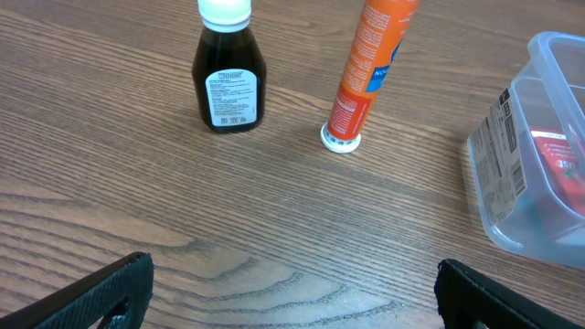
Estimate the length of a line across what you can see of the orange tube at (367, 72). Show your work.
True size: about 2.6 cm
Edges: (346, 64), (383, 79)
Size in the image = sqrt((383 - 346)^2 + (79 - 64)^2) = 40 px
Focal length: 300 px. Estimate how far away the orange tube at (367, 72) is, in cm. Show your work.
Depth = focal length * true size / size in the image = 300 * 2.6 / 40 = 19.5 cm
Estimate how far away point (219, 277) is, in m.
0.18
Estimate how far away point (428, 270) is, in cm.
20.1
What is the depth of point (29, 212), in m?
0.19
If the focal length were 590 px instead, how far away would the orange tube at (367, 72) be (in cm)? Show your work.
Depth = focal length * true size / size in the image = 590 * 2.6 / 40 = 38.4 cm
